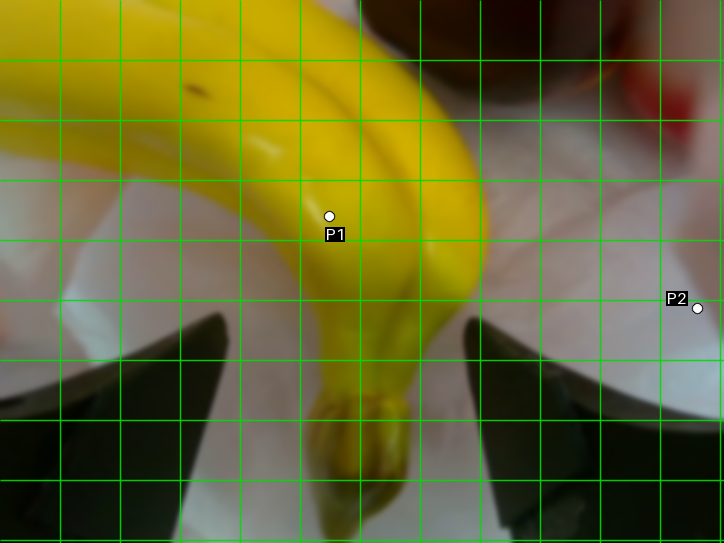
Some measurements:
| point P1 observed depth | 10.8 centimetres. |
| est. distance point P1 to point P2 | 12.8 centimetres. |
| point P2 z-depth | 14.6 centimetres. |
